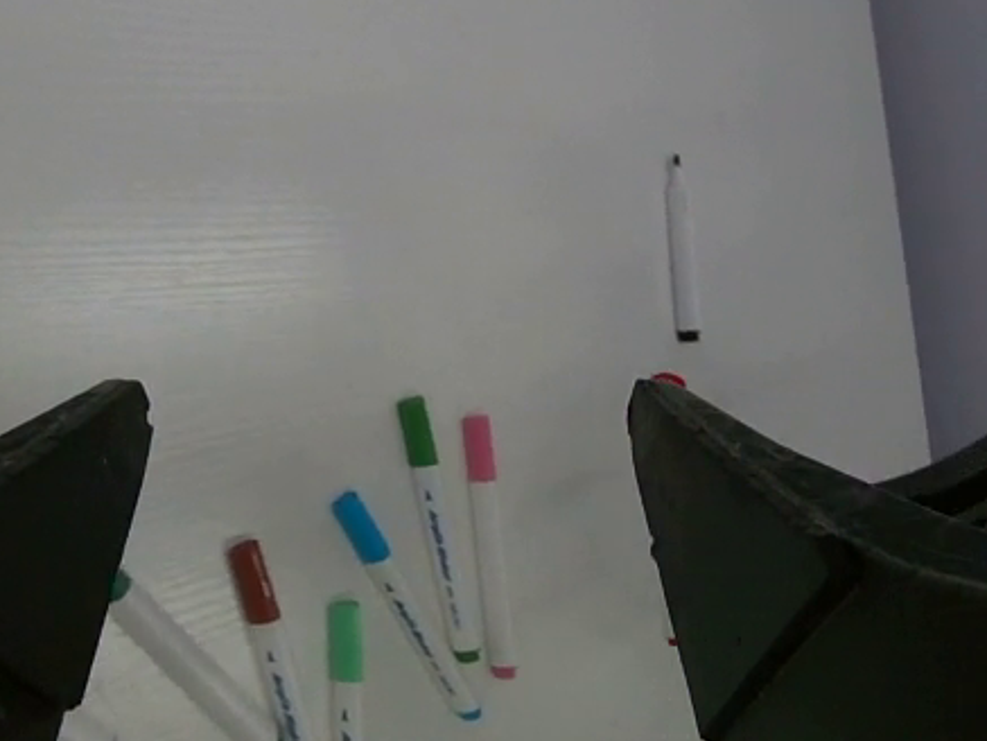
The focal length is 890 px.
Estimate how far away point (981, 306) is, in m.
0.72
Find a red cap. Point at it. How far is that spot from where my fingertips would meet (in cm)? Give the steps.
Where the fingertips would meet: pixel (387, 393), depth ~ 14.9 cm
Red cap: pixel (247, 561), depth ~ 33.4 cm
Ahead = object depth - fingertip depth = 33.4 - 14.9 = 18.5 cm
Right of the fingertips ~ -6.0 cm
Down from the fingertips ~ 8.4 cm
Straight-line distance = sqrt(ahead**2 + right**2 + down**2) = sqrt(18.5**2 + (-6.0)**2 + 8.4**2) = 21.2 cm
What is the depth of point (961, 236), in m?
0.72
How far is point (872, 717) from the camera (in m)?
0.07
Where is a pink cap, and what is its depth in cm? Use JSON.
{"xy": [473, 425], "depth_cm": 41.2}
